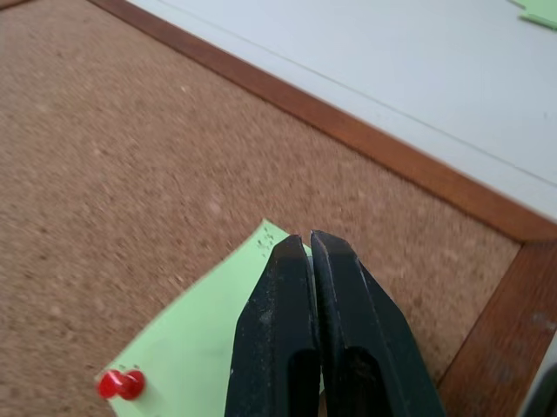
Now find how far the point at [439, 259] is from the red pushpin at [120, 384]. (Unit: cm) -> Just about 10.9 cm.
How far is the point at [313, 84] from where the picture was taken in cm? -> 20.2 cm or so.
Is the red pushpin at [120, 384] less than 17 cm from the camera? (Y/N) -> Y
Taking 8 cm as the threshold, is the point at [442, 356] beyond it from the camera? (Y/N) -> Y
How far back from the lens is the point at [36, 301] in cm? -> It's 11.4 cm away.
